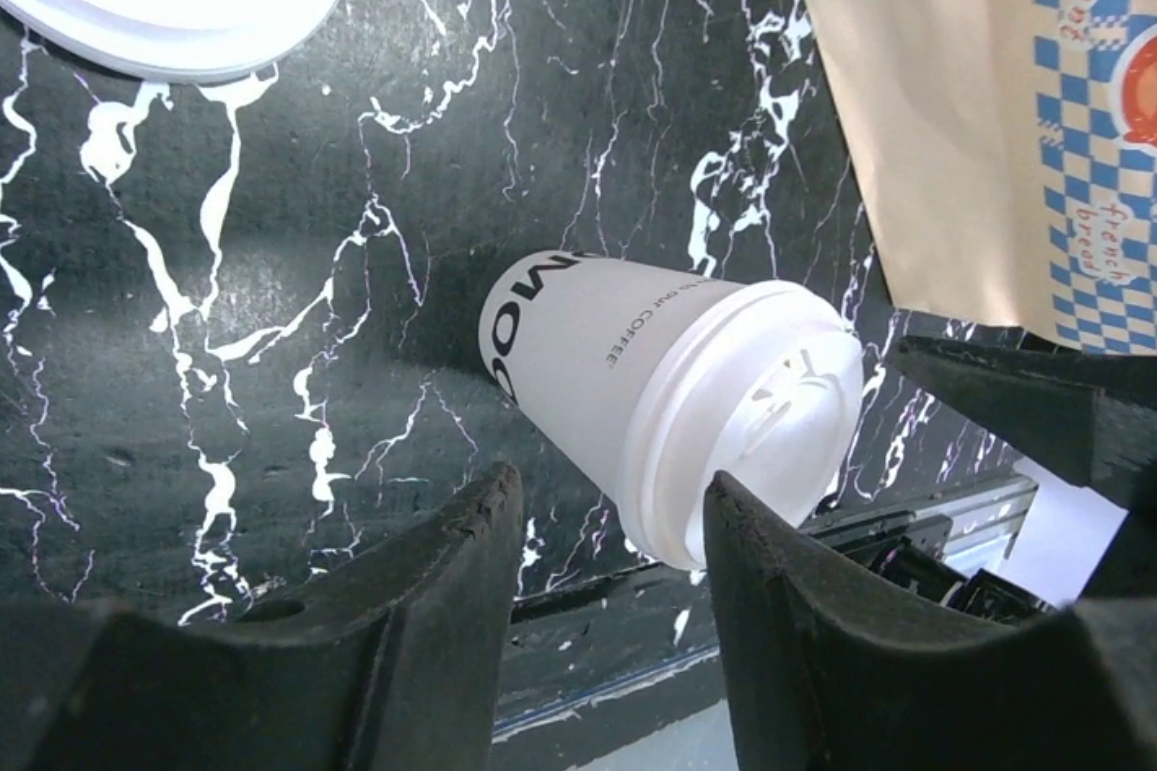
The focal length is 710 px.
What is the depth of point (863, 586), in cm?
8.1
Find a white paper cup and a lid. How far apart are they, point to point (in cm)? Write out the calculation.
White paper cup: at (682, 376), depth: about 17.7 cm
Lid: at (189, 38), depth: about 15.6 cm
Offset in the image plane: about 13.5 cm
Depth offset = 17.7 - 15.6 = 2.1 cm
Straight-line distance = sqrt(offset in the image plane^2 + depth offset^2) = sqrt(13.5^2 + 2.1^2) = 13.7 cm
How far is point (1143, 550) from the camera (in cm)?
18.1
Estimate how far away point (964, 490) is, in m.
0.643
